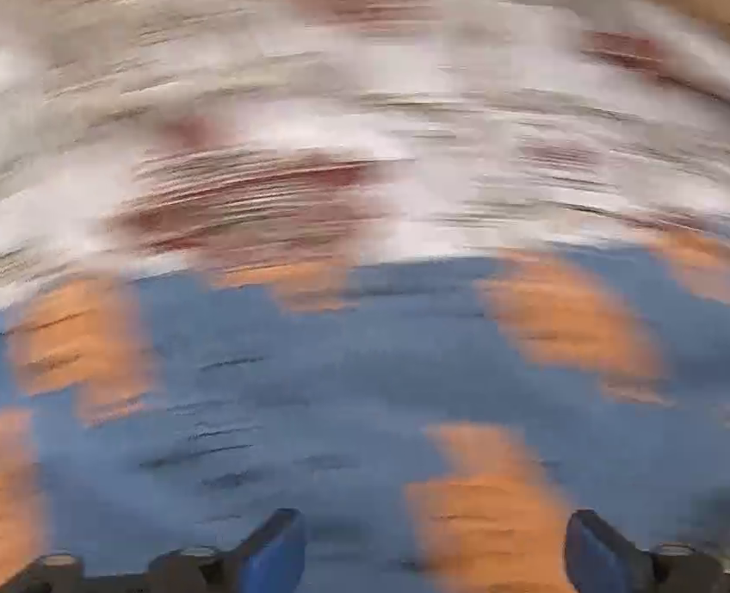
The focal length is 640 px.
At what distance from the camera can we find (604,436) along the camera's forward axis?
218 mm

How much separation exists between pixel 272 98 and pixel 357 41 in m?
0.101

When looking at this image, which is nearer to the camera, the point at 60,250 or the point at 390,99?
the point at 60,250

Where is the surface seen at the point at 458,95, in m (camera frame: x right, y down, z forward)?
(0.069, -0.157, 0.473)

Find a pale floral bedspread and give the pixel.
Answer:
(343, 115)

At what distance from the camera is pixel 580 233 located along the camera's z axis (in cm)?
33.4

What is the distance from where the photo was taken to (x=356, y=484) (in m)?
0.196

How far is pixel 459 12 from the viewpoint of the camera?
0.502 m

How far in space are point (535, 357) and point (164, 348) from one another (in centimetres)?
14.9

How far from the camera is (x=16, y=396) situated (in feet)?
0.722

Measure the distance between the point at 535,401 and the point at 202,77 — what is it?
333 mm

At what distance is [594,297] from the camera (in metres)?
0.273

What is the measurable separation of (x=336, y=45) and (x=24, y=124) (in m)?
0.246

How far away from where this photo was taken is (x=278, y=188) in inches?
13.93

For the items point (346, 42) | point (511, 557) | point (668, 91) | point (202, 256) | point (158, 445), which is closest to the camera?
point (511, 557)

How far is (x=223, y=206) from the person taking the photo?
340mm

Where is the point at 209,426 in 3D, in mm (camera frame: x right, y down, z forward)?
(-55, 44, 214)

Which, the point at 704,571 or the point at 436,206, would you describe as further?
the point at 436,206
